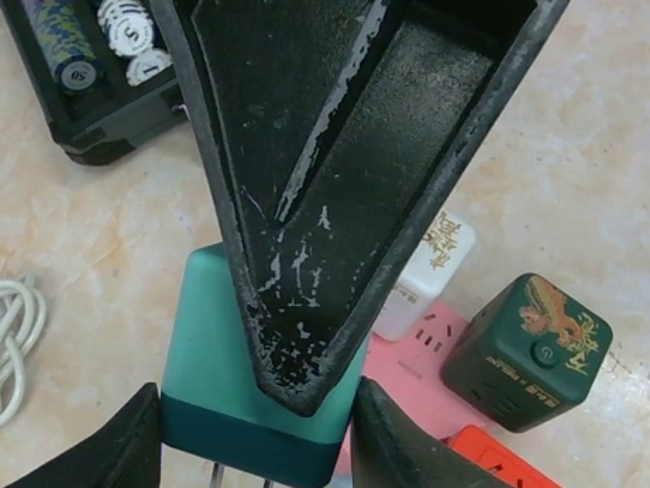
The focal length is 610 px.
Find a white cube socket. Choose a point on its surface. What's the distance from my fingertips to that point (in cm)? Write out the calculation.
Where the fingertips would meet: pixel (262, 395), depth ≈ 14.9 cm
White cube socket: pixel (449, 239), depth ≈ 31.4 cm
Forward = object depth - fingertip depth = 31.4 - 14.9 = 16.5 cm
Right of the fingertips ≈ 9.6 cm
Down from the fingertips ≈ -5.9 cm
Distance = sqrt(forward^2 + right^2 + down^2) = sqrt(16.5^2 + 9.6^2 + (-5.9)^2) = 20.0 cm
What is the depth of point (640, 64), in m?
0.435
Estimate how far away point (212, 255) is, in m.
0.124
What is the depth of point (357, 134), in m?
0.104
